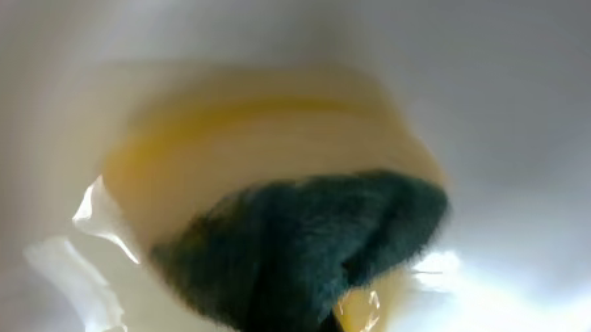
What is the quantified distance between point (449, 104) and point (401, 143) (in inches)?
0.49

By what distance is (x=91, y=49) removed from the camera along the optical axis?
6.8cm

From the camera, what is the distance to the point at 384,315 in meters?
0.103

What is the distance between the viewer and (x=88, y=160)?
0.075m

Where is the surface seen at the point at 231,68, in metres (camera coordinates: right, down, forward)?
(-0.011, -0.017, 0.073)

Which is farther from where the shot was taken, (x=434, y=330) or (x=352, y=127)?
(x=434, y=330)

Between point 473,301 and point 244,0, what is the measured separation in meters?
0.090

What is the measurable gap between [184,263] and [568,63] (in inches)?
3.49

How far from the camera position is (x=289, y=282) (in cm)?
8.7

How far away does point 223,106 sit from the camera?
0.247 ft

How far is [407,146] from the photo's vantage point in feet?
0.284

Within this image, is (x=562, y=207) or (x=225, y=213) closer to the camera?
(x=225, y=213)

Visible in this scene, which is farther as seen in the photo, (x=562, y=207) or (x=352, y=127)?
(x=562, y=207)

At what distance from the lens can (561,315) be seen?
11.8 centimetres

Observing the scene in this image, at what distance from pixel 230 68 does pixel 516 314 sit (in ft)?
0.323

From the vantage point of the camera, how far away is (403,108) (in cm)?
8.3

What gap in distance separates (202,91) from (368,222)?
0.044 metres

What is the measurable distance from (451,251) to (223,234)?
5.4cm

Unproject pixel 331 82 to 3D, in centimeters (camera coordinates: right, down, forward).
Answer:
(0.7, -1.5, 7.7)

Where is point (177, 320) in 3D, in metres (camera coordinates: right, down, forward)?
(-0.025, 0.033, 0.090)

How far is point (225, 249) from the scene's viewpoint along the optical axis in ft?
0.277
